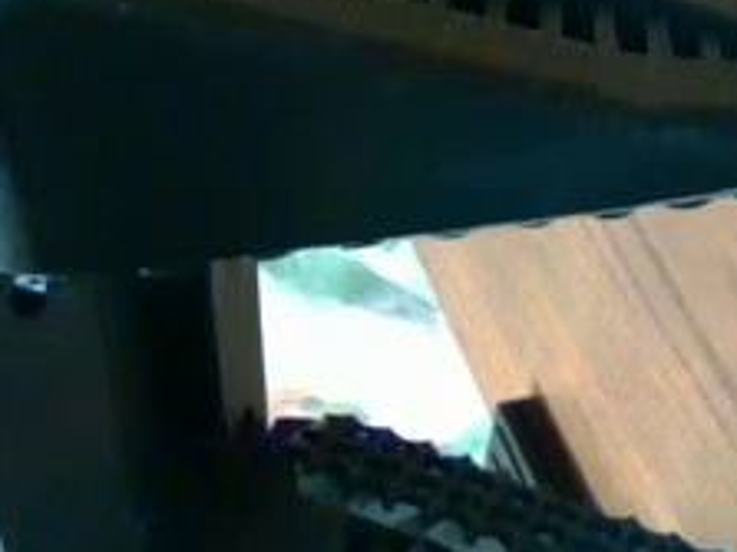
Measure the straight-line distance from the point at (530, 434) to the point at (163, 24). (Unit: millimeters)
467 millimeters.

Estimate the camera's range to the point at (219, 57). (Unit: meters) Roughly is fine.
0.07 meters.

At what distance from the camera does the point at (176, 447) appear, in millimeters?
141 millimeters.

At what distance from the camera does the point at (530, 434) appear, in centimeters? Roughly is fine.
52 centimeters.

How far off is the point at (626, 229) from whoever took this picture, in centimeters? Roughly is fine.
41 centimeters.

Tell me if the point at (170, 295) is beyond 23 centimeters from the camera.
No.

